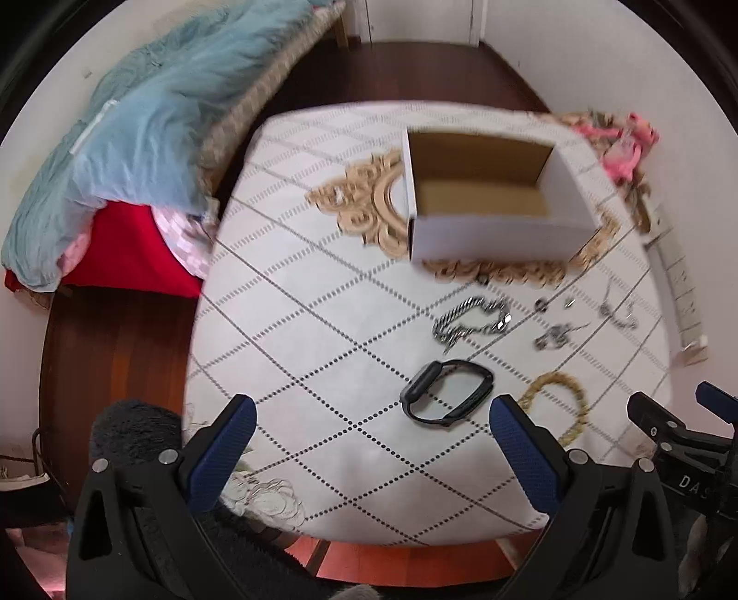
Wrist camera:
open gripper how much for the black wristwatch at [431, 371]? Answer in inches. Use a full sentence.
The width across the black wristwatch at [431, 371] works out to 2.7 inches.
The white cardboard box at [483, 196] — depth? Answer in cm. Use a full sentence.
The white cardboard box at [483, 196] sits 28.4 centimetres from the camera.
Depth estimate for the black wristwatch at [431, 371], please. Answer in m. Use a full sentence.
The black wristwatch at [431, 371] appears at a camera distance of 0.210 metres.
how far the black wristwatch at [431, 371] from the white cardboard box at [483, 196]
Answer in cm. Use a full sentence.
The black wristwatch at [431, 371] and the white cardboard box at [483, 196] sit about 20.8 centimetres from each other.
